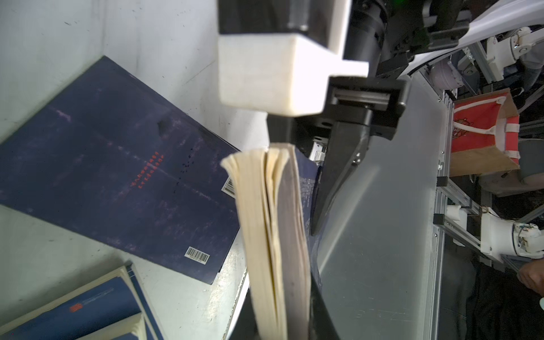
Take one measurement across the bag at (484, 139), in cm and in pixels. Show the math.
True span ≈ 26.1 cm
Edges: (484, 94), (484, 172)
Span in the image = 172 - 94 = 78 px
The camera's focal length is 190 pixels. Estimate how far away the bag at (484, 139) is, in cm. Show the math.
Distance = focal length · true span / span in the image = 190 · 26.1 / 78 = 63.6 cm
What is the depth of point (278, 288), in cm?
5.6
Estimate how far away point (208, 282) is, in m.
0.218
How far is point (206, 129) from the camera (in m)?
0.239
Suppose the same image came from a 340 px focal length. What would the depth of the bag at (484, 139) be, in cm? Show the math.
Distance = focal length · true span / span in the image = 340 · 26.1 / 78 = 113.8 cm
